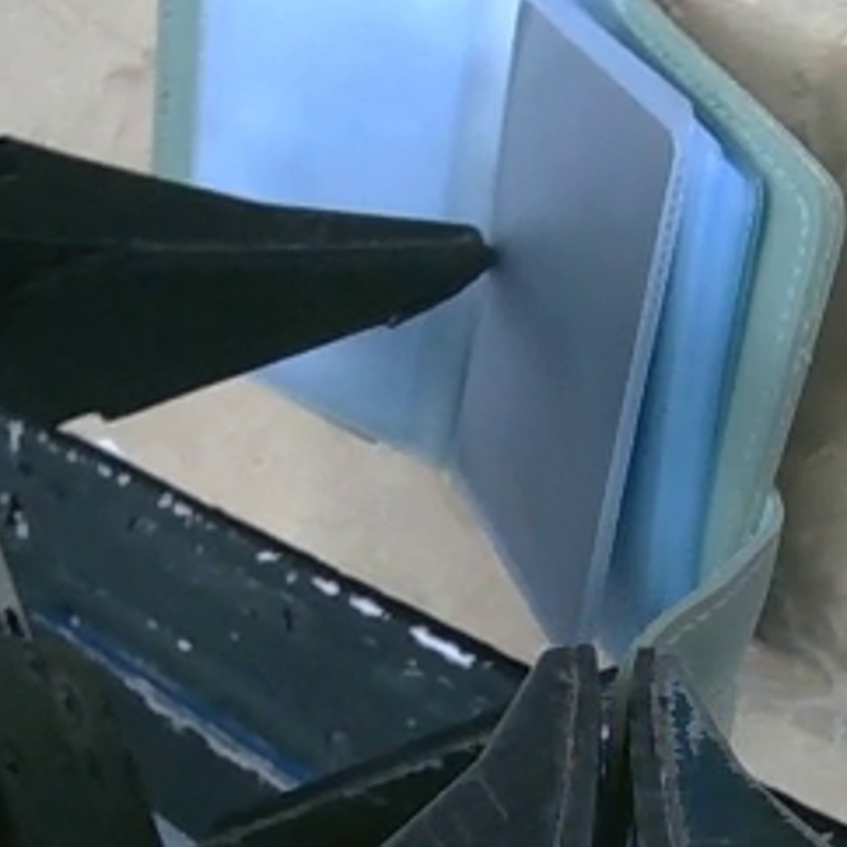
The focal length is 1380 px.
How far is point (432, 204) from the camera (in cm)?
23.0
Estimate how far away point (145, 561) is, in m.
0.358
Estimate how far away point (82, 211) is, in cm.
16.9
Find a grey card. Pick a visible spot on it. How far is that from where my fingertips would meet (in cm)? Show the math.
Where the fingertips would meet: at (620, 684), depth: about 14.9 cm
Grey card: at (593, 120), depth: about 18.5 cm
Ahead = object depth - fingertip depth = 18.5 - 14.9 = 3.6 cm
Right of the fingertips: about -0.4 cm
Down from the fingertips: about -7.1 cm
Total distance = sqrt(ahead^2 + right^2 + down^2) = sqrt(3.6^2 + (-0.4)^2 + (-7.1)^2) = 8.0 cm
